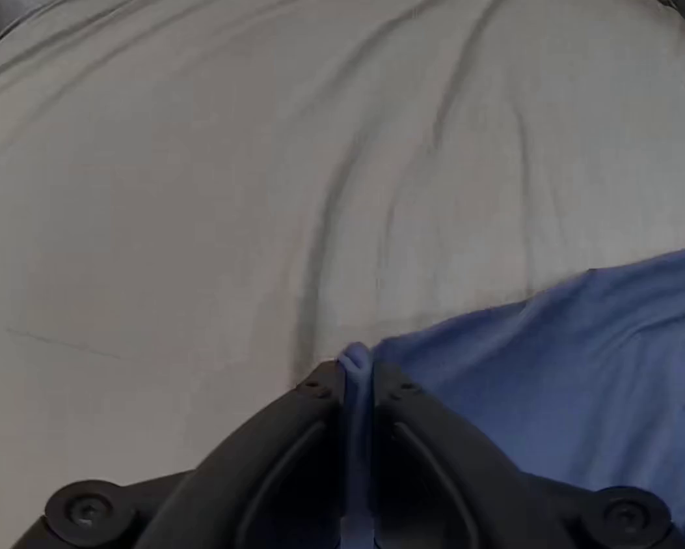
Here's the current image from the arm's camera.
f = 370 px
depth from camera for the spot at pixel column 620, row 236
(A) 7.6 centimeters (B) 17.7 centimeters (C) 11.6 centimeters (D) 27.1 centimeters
D
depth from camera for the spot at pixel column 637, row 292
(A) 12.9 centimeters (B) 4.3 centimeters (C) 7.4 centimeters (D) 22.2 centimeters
D
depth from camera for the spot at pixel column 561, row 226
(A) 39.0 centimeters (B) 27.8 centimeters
B
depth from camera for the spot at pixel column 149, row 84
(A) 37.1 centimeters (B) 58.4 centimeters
A
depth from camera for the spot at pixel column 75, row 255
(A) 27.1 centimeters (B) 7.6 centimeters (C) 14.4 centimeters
A
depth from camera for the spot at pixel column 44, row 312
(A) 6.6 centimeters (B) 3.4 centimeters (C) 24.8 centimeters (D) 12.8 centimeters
C
